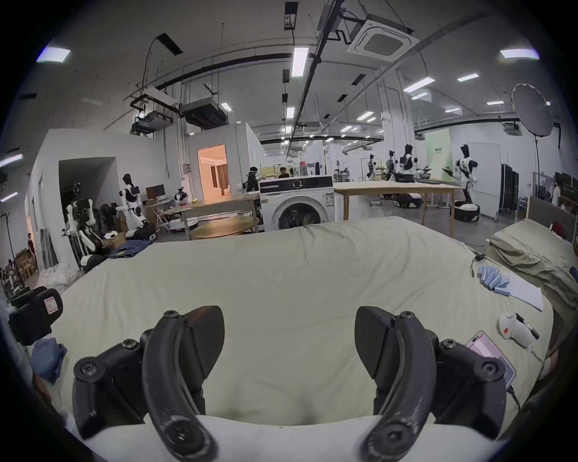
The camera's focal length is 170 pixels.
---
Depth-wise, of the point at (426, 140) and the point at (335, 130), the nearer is the point at (426, 140).
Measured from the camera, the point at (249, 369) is 0.23 m away.
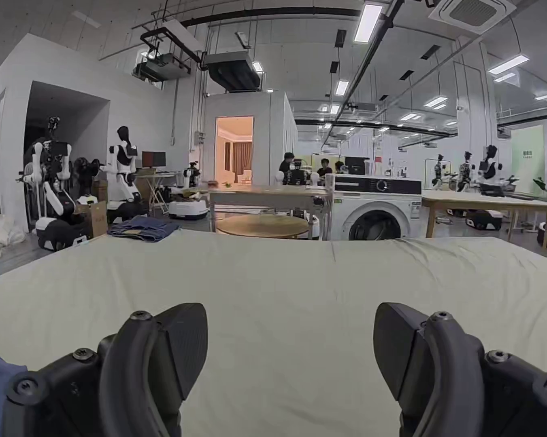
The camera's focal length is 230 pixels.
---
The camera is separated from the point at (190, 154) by 5.82 m.
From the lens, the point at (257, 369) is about 0.31 m away.
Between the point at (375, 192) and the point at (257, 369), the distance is 1.24 m.
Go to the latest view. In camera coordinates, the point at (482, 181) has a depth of 3.11 m.
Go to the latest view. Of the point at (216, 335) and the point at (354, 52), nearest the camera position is the point at (216, 335).
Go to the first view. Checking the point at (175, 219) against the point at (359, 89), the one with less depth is the point at (175, 219).
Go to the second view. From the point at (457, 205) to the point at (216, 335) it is 1.58 m.
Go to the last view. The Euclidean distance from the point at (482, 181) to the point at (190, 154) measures 6.81 m.
